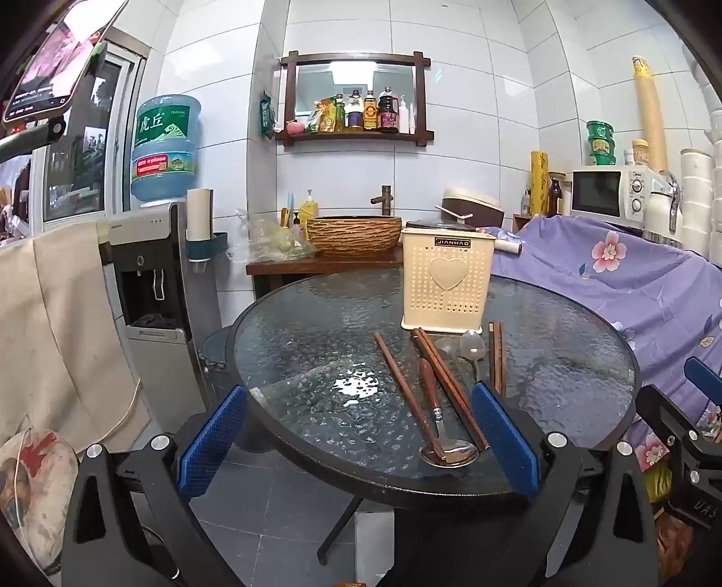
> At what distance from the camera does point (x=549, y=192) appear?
100.8 centimeters.
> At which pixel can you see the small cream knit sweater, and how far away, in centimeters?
Not visible.
